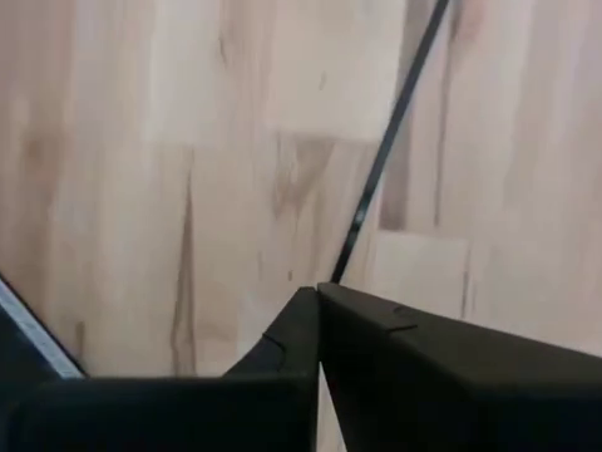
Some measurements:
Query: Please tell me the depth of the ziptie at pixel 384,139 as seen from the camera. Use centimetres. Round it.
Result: Approximately 15 centimetres.
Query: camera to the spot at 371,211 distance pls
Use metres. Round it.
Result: Roughly 0.15 metres.
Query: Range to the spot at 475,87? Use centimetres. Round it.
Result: 15 centimetres or so.
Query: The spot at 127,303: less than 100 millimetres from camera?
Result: No.
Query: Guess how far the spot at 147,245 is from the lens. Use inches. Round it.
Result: It's roughly 6 inches from the lens.
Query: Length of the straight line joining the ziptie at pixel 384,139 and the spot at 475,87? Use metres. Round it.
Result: Just about 0.04 metres.
